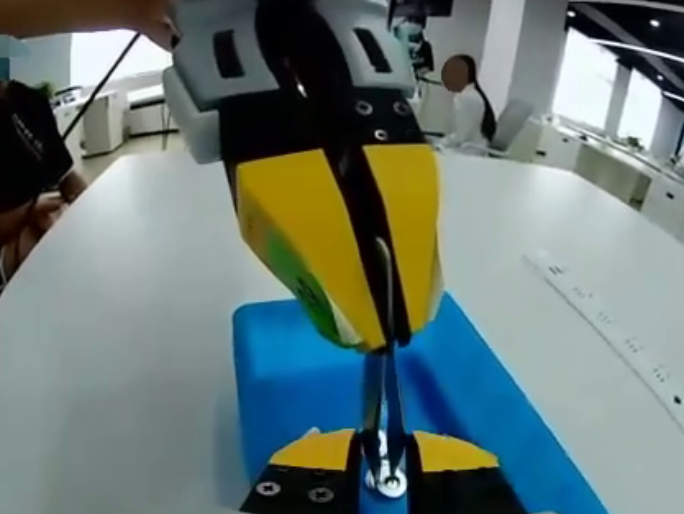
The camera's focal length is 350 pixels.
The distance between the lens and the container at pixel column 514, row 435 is 5.2 inches.
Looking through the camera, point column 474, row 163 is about 27.9 inches away.
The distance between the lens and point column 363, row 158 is 3.3 inches.
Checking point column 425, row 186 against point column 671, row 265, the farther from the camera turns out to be point column 671, row 265.
